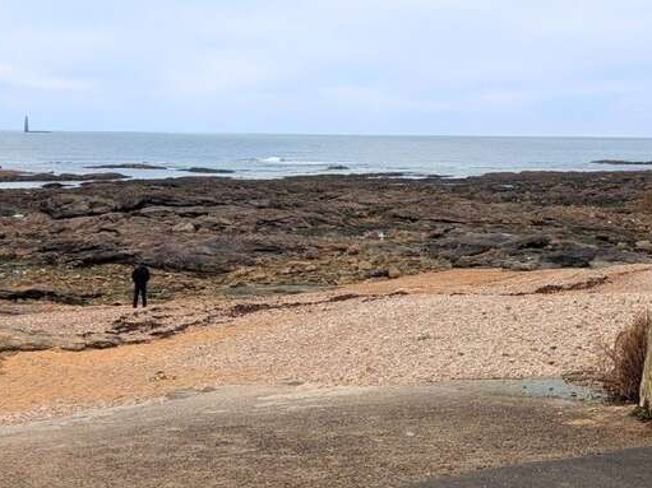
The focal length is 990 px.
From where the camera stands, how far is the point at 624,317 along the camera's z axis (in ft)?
49.9

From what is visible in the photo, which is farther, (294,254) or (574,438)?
(294,254)

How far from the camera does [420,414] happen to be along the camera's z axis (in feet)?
29.8

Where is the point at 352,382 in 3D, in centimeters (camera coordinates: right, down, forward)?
(36, 179, 1284)

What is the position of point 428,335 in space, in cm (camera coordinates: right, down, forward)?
(166, 148, 1593)

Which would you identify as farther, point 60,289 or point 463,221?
point 463,221

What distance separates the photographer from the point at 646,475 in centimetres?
637

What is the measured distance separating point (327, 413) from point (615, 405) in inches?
107

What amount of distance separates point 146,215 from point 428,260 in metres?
17.4

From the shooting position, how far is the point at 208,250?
1286 inches

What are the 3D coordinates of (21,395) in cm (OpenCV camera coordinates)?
(-414, 207, 1403)

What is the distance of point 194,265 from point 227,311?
9.33m

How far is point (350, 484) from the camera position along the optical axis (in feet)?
22.0

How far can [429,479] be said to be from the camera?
6.68m

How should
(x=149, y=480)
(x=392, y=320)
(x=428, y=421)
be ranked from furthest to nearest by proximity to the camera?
1. (x=392, y=320)
2. (x=428, y=421)
3. (x=149, y=480)

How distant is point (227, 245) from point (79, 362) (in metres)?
17.2

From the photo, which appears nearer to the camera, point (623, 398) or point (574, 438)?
point (574, 438)

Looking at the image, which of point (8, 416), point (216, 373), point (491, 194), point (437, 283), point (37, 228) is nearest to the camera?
point (8, 416)

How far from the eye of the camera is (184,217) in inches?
1750

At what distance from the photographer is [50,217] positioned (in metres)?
48.2

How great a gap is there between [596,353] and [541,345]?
1222 mm

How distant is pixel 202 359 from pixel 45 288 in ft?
42.1

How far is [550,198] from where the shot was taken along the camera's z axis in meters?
58.5
